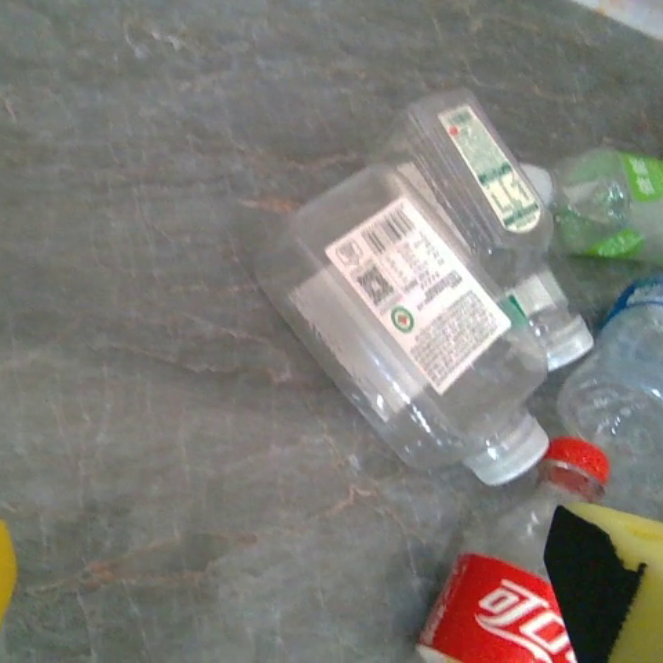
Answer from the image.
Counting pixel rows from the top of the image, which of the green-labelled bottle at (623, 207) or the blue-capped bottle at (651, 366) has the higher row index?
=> the blue-capped bottle
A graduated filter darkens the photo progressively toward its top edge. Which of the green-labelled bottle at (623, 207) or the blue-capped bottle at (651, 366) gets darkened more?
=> the green-labelled bottle
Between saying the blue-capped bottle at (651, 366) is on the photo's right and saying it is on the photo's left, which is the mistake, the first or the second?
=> the second
